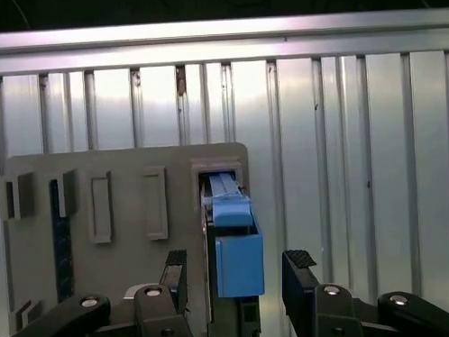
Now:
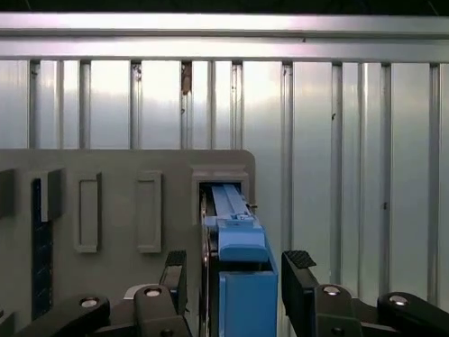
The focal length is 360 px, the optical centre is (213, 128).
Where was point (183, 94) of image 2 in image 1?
[179, 95]
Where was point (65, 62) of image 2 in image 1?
[70, 74]
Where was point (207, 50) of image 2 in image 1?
[198, 55]
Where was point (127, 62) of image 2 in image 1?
[127, 70]
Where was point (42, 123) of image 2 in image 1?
[54, 130]
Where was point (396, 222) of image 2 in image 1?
[378, 198]
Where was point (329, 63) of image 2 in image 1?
[309, 59]
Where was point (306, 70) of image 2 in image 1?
[289, 67]
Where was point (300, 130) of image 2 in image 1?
[287, 121]
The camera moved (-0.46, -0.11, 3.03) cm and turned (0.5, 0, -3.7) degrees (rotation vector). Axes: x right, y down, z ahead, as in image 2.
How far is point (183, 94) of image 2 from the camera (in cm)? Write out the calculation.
In image 1: (179, 95)
Lens distortion: small
With the camera's turn undone = (179, 95) rotated by (-0.5, 0, 3.7) degrees = (181, 96)
Disparity in x = 181 - 183 = -2 px, too small to triangulate
Depth by eye ≈ 28.6 cm
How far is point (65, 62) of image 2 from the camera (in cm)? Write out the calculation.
In image 1: (70, 74)
Lens distortion: small
With the camera's turn undone = (70, 74) rotated by (-0.5, 0, 3.7) degrees = (74, 68)
Disparity in x = 74 - 65 = 9 px, too small to triangulate
Depth by eye ≈ 28.0 cm
